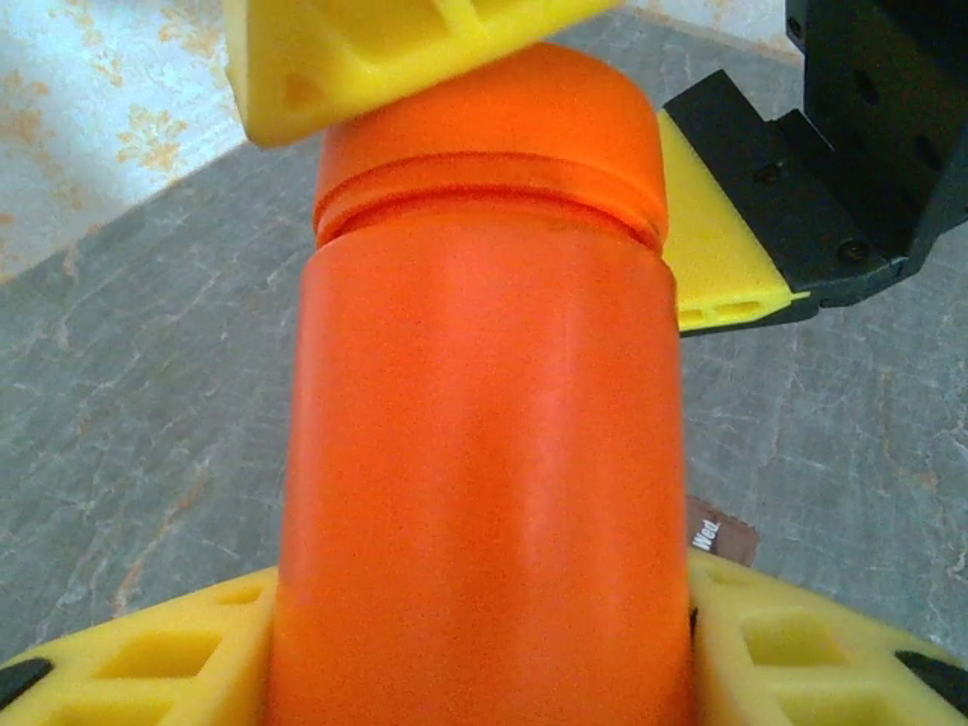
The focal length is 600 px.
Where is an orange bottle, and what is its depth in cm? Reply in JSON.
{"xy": [481, 563], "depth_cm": 5.8}
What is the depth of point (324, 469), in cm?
6.5
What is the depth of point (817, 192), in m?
0.129
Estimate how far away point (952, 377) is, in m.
0.330
